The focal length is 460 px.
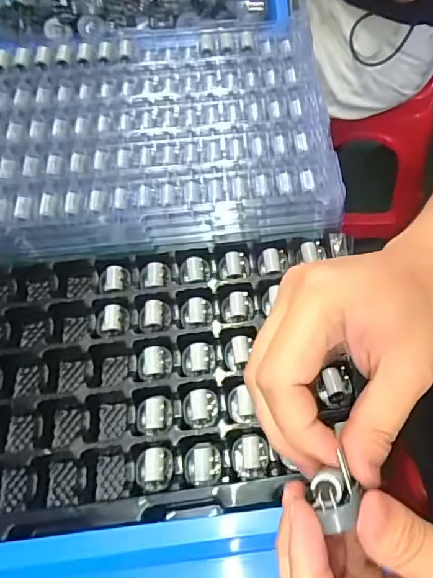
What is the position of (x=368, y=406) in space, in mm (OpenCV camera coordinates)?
(68, 52, 198)

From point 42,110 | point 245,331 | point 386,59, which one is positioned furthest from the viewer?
point 386,59

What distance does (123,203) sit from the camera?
0.39 metres

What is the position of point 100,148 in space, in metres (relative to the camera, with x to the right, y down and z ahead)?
(-0.098, -0.123, 0.429)

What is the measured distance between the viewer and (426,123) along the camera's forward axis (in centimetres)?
87.7

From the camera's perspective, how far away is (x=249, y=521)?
29.3 centimetres

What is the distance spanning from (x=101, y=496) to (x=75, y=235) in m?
0.20

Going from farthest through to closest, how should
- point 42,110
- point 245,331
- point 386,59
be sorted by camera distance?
point 386,59, point 42,110, point 245,331

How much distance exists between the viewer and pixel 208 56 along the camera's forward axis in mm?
457

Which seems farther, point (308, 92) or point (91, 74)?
point (91, 74)

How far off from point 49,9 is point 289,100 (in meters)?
0.29

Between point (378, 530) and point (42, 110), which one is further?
point (42, 110)

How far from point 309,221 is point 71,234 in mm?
194

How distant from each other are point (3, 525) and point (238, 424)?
155mm

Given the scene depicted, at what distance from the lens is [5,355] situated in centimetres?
37.4

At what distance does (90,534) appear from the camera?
1.007ft

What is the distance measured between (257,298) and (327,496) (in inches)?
7.72

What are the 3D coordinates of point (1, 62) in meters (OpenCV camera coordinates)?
(-0.200, -0.217, 0.482)

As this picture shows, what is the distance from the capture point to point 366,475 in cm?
19.1

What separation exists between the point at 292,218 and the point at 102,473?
238 mm

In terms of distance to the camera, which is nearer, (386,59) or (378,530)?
(378,530)

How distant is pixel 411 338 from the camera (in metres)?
0.20

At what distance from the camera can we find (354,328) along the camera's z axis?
0.641 ft
